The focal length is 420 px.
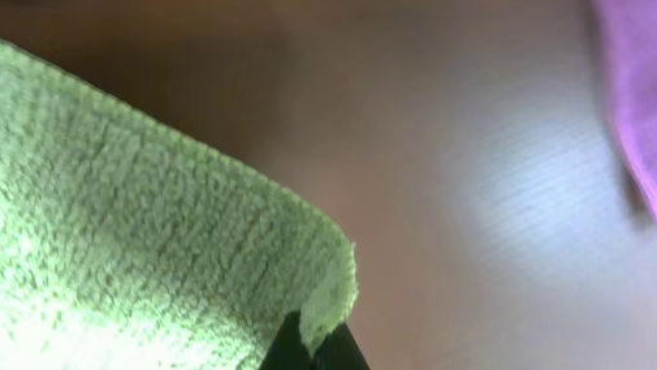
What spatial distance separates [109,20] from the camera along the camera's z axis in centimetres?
10.0

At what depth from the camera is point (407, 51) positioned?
0.455 feet

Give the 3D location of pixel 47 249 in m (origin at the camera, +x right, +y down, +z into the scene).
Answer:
(-0.072, 0.017, 0.104)

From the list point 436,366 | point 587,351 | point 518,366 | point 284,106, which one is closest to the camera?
point 284,106

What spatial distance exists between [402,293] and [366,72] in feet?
0.295

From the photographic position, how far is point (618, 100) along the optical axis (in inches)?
7.38

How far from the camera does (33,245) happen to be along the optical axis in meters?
0.103

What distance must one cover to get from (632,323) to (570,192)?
12.9cm

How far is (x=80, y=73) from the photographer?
0.101 meters

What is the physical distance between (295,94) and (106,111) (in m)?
0.053

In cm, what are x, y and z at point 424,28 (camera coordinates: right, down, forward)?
(3.1, -5.1, 13.9)

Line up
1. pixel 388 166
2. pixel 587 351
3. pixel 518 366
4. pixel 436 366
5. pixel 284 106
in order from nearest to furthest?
1. pixel 284 106
2. pixel 388 166
3. pixel 436 366
4. pixel 518 366
5. pixel 587 351

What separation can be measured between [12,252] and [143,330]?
0.040 meters

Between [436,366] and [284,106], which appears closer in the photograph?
[284,106]

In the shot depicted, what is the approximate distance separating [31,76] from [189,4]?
0.041 metres

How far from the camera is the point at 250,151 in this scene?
0.414 ft

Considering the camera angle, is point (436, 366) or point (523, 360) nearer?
point (436, 366)

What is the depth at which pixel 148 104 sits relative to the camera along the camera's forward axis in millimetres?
110

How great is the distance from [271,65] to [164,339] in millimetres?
84

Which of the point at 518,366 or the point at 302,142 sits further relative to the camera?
the point at 518,366

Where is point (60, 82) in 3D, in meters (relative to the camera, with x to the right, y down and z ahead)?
(-0.062, -0.024, 0.094)

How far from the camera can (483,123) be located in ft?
0.533

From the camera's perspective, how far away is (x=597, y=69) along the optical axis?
18.1 centimetres
